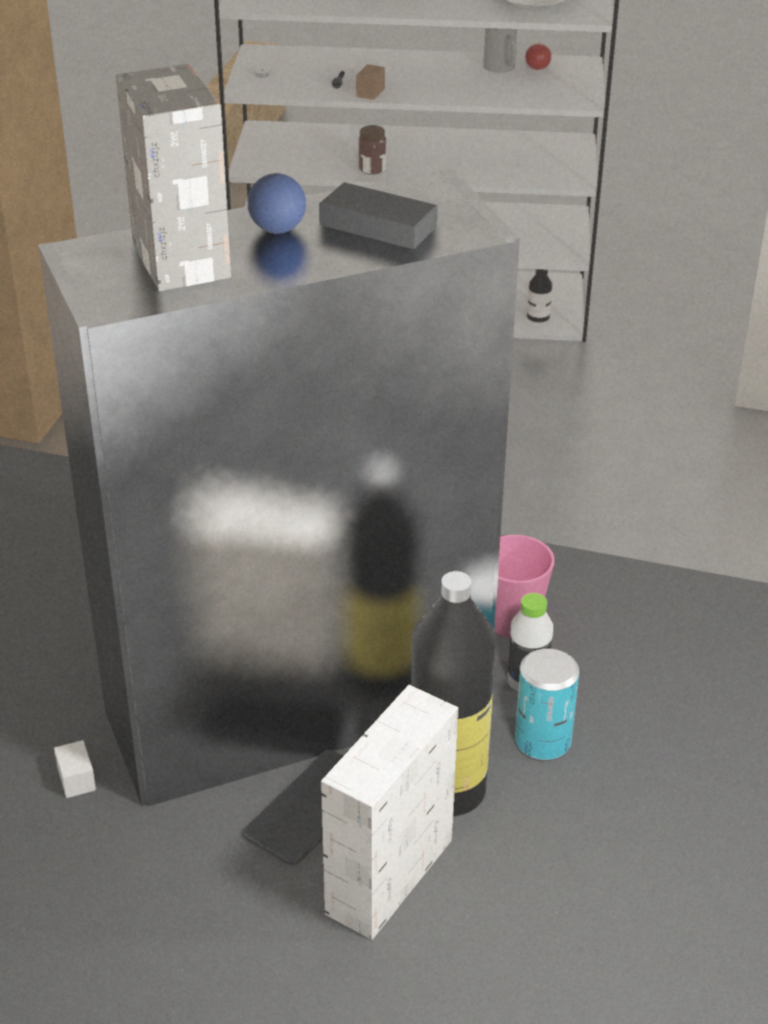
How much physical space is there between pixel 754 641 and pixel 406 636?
493mm

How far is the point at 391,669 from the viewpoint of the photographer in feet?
6.078

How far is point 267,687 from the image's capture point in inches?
70.53

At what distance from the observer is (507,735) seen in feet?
6.295

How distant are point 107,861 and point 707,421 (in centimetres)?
218.3

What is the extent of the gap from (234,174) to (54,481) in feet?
5.112

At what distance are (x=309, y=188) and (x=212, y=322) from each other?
3.067m

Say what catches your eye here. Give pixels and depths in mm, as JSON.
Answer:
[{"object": "ball", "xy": [276, 203], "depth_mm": 1534}, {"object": "box", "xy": [388, 810], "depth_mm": 1600}]

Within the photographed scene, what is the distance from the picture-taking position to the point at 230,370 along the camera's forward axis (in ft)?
4.996

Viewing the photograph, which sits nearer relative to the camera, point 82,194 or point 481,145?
point 481,145

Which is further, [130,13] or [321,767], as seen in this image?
[130,13]

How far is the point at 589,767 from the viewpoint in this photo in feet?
6.167

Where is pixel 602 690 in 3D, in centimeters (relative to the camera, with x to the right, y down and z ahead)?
(26.6, 21.7, 197.8)

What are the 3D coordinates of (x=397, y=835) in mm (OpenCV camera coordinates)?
(14, 327, 1646)

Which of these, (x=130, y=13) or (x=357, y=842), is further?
(x=130, y=13)

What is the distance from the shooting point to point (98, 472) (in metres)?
1.537

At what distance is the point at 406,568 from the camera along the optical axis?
1.767 meters

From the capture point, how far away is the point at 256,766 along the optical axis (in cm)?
186.0
